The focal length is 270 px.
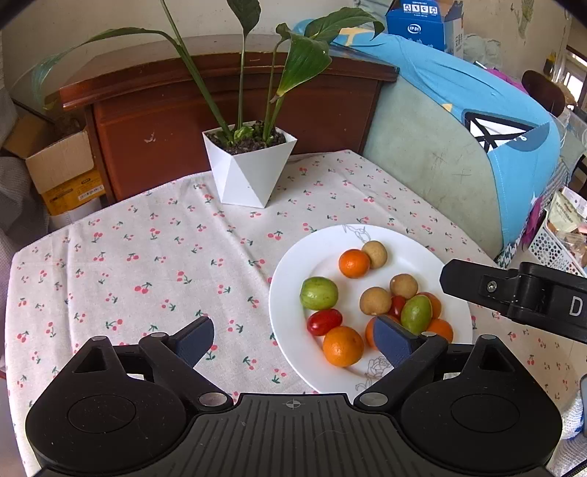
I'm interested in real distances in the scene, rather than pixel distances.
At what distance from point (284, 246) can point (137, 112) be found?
0.23 meters

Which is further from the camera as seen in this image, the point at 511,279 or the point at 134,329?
the point at 134,329

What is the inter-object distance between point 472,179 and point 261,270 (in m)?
0.34

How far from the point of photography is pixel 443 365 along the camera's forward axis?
82 millimetres

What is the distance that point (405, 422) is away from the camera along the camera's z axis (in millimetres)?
50

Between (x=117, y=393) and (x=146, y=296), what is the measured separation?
0.645ft

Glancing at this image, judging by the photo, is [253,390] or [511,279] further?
[253,390]

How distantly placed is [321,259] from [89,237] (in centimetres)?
27.4

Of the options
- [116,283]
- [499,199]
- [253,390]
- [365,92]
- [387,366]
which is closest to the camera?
[253,390]

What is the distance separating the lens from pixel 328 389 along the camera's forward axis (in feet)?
0.61

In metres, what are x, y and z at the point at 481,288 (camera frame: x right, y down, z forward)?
(0.089, 0.017, 0.109)

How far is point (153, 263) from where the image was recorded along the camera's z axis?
0.26 meters

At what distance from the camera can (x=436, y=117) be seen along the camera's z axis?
35.8 cm

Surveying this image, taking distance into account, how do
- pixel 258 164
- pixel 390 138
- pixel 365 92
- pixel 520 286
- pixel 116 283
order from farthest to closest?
pixel 390 138, pixel 365 92, pixel 258 164, pixel 116 283, pixel 520 286

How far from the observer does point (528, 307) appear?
0.08m

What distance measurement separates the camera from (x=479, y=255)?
1.049 ft

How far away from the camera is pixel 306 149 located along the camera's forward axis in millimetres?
430

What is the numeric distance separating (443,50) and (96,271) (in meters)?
0.70

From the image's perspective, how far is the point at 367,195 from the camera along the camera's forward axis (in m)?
0.38

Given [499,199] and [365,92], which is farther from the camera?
[365,92]

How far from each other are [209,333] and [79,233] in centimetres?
26.6

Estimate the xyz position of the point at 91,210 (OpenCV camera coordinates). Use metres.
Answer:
(-0.379, -0.082, 0.402)

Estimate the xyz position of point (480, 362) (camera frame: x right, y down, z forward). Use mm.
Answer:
(59, 35, 68)
